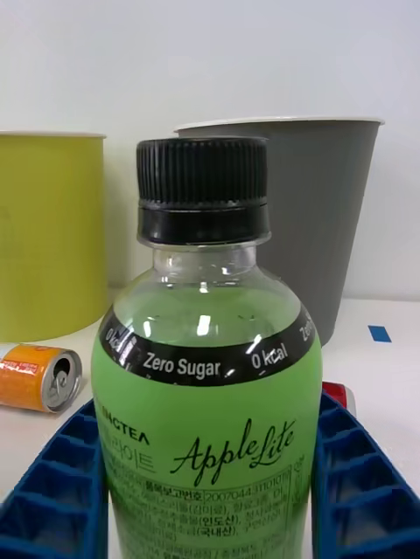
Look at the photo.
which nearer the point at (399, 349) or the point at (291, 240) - the point at (291, 240)
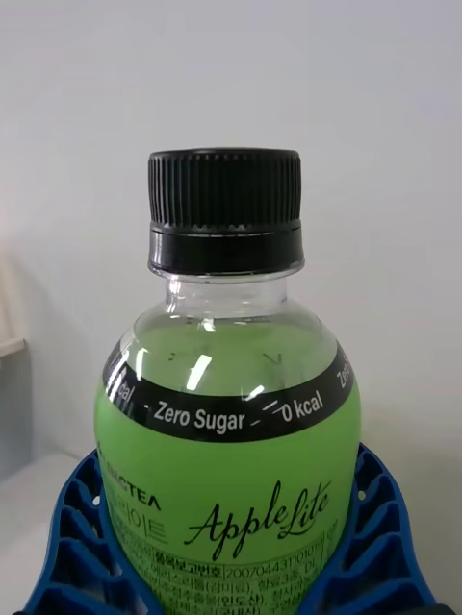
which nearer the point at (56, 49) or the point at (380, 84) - the point at (380, 84)
